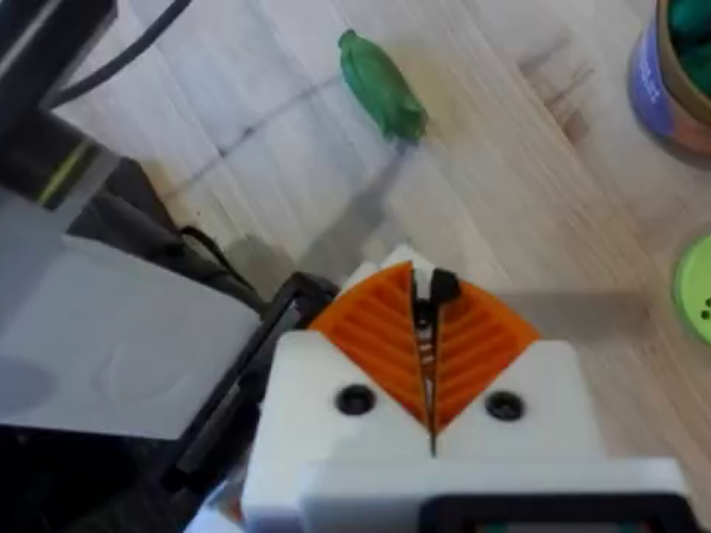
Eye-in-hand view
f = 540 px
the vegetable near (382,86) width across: 3.6 cm
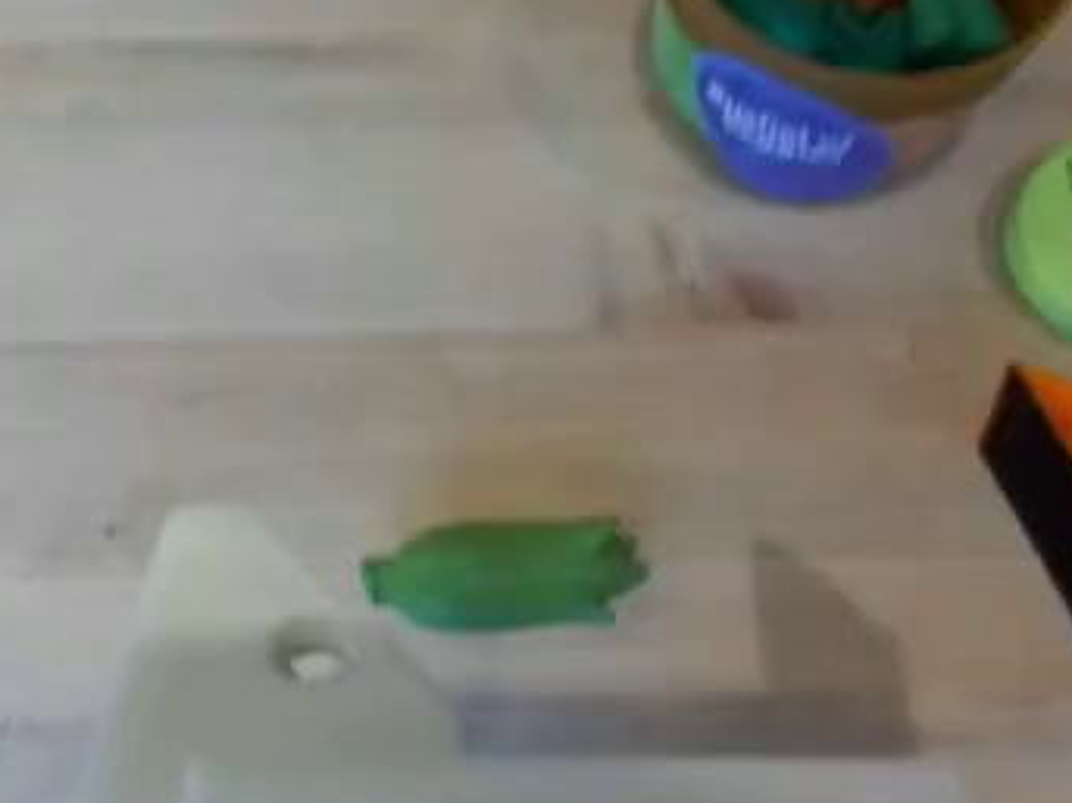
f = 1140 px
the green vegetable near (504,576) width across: 3.5 cm
